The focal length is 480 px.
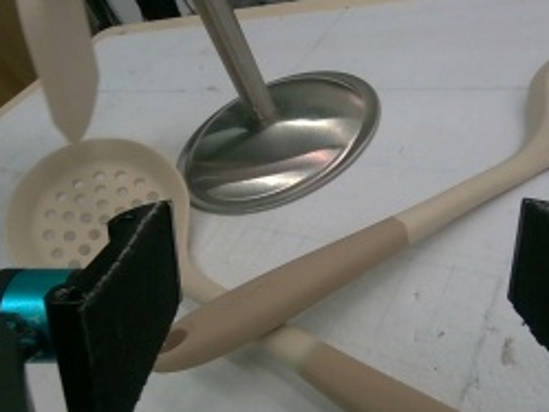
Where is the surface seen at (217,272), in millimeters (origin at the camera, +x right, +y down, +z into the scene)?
(-30, 35, 257)

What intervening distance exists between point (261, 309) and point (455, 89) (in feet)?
0.63

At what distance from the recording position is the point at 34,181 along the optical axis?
0.29 metres

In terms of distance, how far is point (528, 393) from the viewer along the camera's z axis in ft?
0.52

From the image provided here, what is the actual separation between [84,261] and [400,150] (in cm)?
18.9

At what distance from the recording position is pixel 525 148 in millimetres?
225

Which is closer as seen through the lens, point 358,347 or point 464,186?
point 358,347

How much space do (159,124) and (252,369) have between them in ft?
0.87

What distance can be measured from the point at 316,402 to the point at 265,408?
21 mm

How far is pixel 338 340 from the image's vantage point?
20.0 centimetres

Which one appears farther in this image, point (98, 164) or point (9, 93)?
point (9, 93)

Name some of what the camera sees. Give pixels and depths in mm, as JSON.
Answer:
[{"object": "crossed handles", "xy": [303, 300], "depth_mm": 190}]

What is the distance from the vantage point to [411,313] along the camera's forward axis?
196mm

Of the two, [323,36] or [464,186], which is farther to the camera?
[323,36]

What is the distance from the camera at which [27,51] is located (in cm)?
189.9

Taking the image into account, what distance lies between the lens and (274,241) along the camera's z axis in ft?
0.84

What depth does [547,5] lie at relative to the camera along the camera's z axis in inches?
12.54

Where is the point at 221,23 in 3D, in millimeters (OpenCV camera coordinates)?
(-30, -103, 273)
